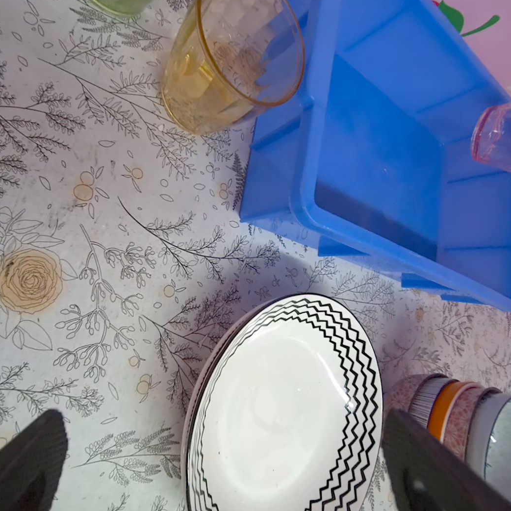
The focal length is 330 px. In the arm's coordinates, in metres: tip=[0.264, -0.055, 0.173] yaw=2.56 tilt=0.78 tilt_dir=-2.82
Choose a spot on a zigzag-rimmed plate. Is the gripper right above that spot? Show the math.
Zigzag-rimmed plate: pixel (281, 448)
Going straight down, the gripper lands at: (101, 341)
Gap right in the picture ≈ 0.154 m
Gap up in the picture ≈ -0.101 m
Picture right, in the arm's axes = (cos(yaw), sin(yaw)) = (cos(2.56), sin(2.56)) = (-0.836, 0.549)
Picture up, in the arm's axes = (-sin(yaw), cos(yaw)) = (-0.549, -0.836)
Move = gap right × picture right + gap up × picture up = 0.154 × (-0.836, 0.549) + (-0.101) × (-0.549, -0.836) = (-0.073, 0.169) m
Goal = tip + move = (0.264, -0.055) + (-0.073, 0.169) = (0.191, 0.114) m
Length of the move = √((-0.073)² + 0.169²) = 0.184 m
Lined up (within 0.02 m)? 0.184 ≥ 0.02, so no
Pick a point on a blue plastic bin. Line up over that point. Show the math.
Blue plastic bin: pixel (366, 181)
Going straight down, the gripper lands at: (101, 341)
Gap right in the picture ≈ 0.294 m
Gap up in the picture ≈ 0.149 m
Picture right, in the arm's axes = (cos(yaw), sin(yaw)) = (cos(2.56), sin(2.56)) = (-0.836, 0.549)
Picture up, in the arm's axes = (-sin(yaw), cos(yaw)) = (-0.549, -0.836)
Move = gap right × picture right + gap up × picture up = 0.294 × (-0.836, 0.549) + 0.149 × (-0.549, -0.836) = (-0.328, 0.037) m
Goal = tip + move = (0.264, -0.055) + (-0.328, 0.037) = (-0.064, -0.018) m
Length of the move = √((-0.328)² + 0.037²) = 0.330 m
Lined up before moving (within 0.02 m)? 0.330 ≥ 0.02, so no
